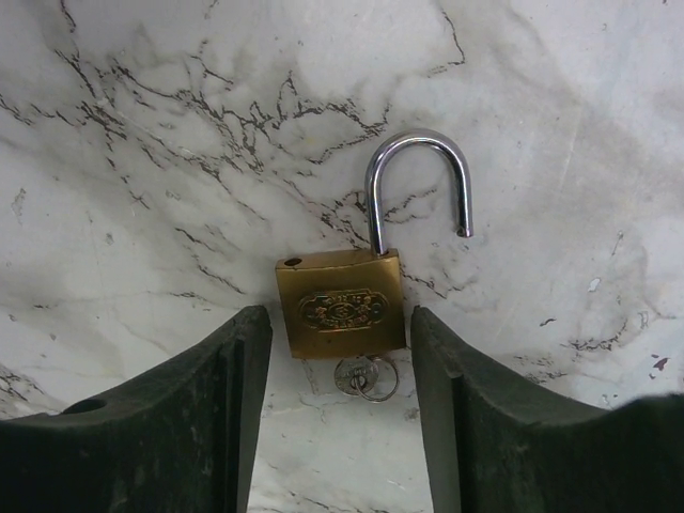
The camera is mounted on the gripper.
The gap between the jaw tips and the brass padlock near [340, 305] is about 0.4 inches.
